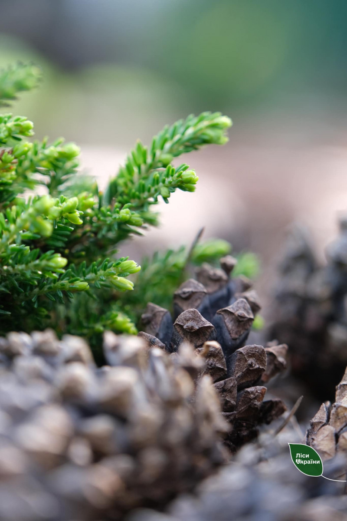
which one is more distant the twig located at [289, 416] or the spot at pixel [145, 289]
spot at pixel [145, 289]
Distance from camera: which is greater, the spot at pixel [157, 436] or the spot at pixel [9, 132]?
spot at pixel [9, 132]
Determine the distance from the twig located at [289, 416] to the brown pine cone located at [222, 346]. Measure in inches. No need to be exact. Digits only.
1
What's the depth of the brown pine cone located at [222, 346] in this frame, in inches? No need to be exact. Digits only.
6
How much distance separates the camera from the spot at pixel [100, 247], in inches? No need to be exact. Digits only.
7
The spot at pixel [145, 289] to the spot at pixel [157, 436], how far, in inches? No need to be exact. Digits only.
4
